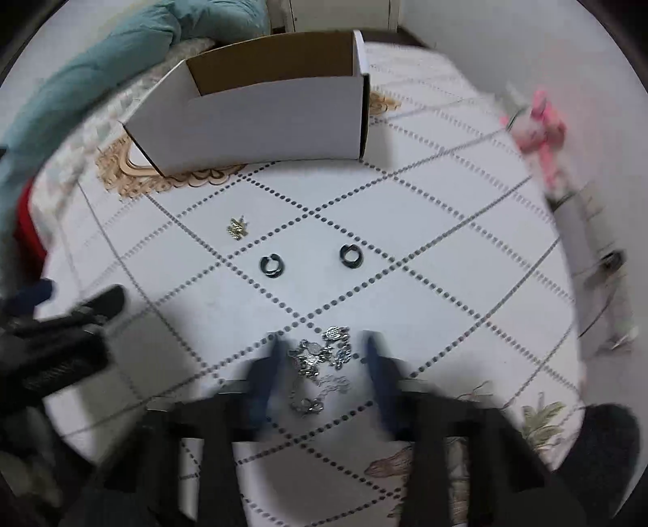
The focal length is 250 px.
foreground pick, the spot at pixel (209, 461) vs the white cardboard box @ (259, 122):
The spot at pixel (209, 461).
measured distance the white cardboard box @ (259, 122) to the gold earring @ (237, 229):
7 centimetres.
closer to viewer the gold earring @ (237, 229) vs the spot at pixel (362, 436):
The spot at pixel (362, 436).
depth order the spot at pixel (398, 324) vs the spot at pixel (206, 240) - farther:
The spot at pixel (206, 240).
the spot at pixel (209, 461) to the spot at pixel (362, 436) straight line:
9 centimetres.
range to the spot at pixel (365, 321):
13 centimetres.
